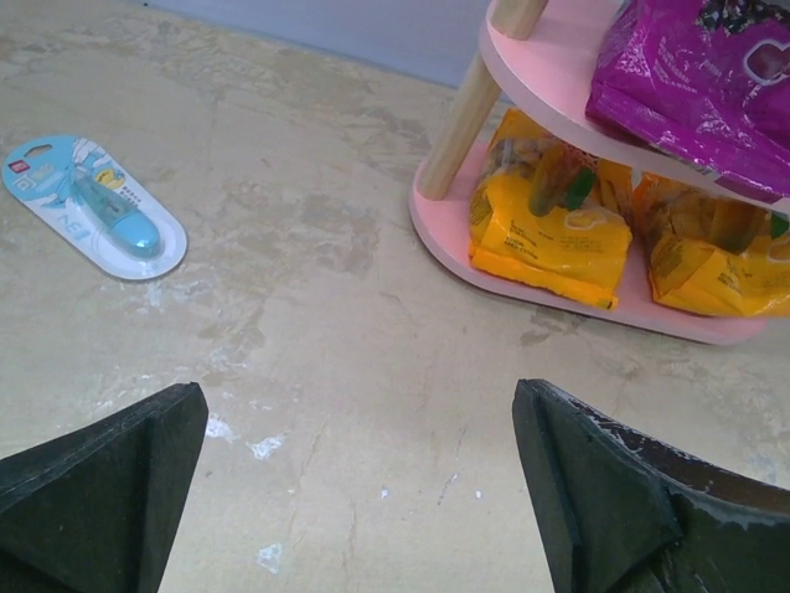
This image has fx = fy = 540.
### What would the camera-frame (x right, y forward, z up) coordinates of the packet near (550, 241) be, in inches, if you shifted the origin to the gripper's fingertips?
(5.6, 11.6, 3.0)

